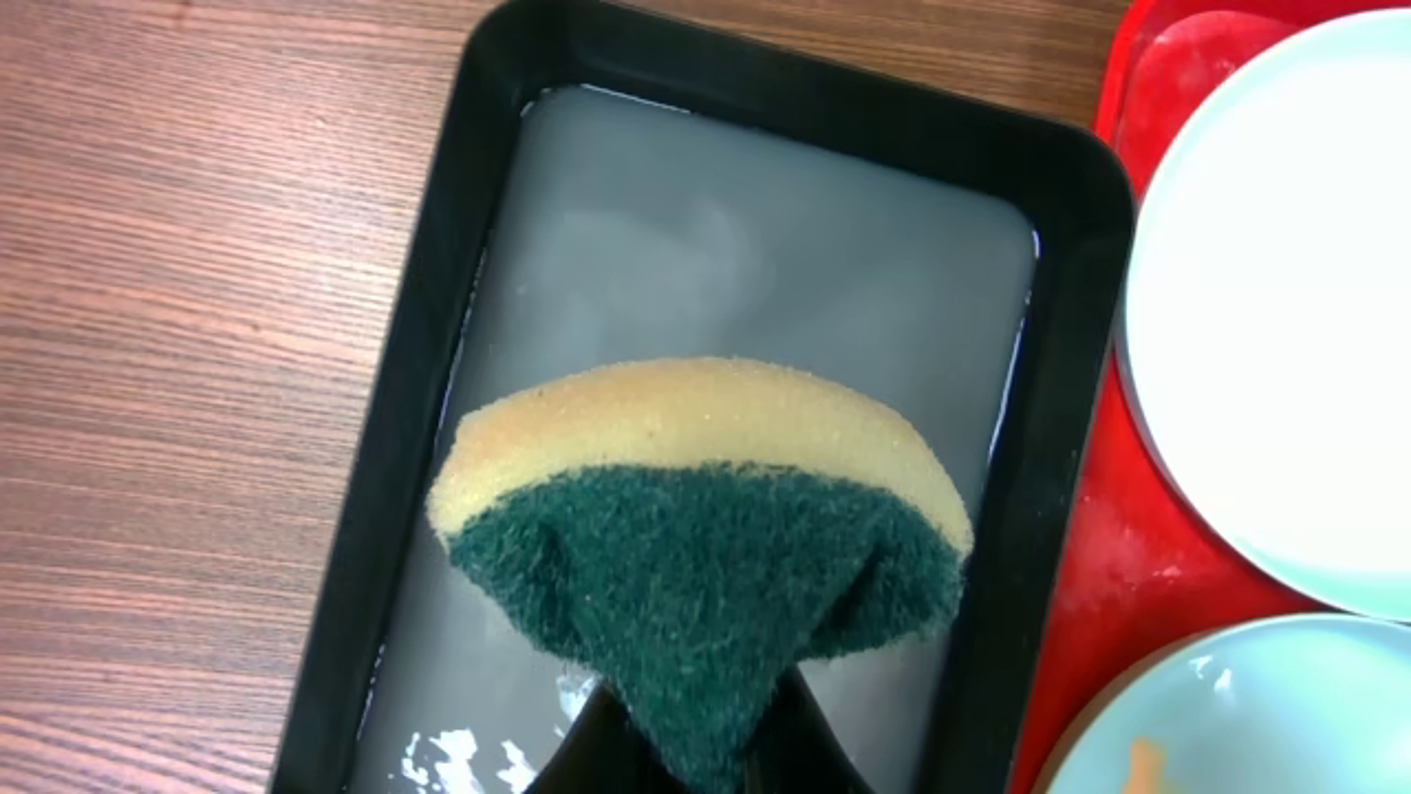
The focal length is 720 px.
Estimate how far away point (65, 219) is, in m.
0.22
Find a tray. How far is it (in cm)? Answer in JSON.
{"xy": [677, 78], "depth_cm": 21.2}
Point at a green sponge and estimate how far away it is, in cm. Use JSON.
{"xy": [697, 510], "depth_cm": 6.1}
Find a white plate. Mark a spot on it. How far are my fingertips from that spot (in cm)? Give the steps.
Where the fingertips would meet: at (699, 652), depth ≈ 9.5 cm
White plate: at (1266, 316), depth ≈ 23.2 cm
Ahead = object depth - fingertip depth = 23.2 - 9.5 = 13.7 cm
Right of the fingertips ≈ 18.4 cm
Down from the fingertips ≈ -6.1 cm
Straight-line distance = sqrt(ahead^2 + right^2 + down^2) = sqrt(13.7^2 + 18.4^2 + (-6.1)^2) = 23.7 cm
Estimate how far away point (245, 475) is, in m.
0.22
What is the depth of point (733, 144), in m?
0.23
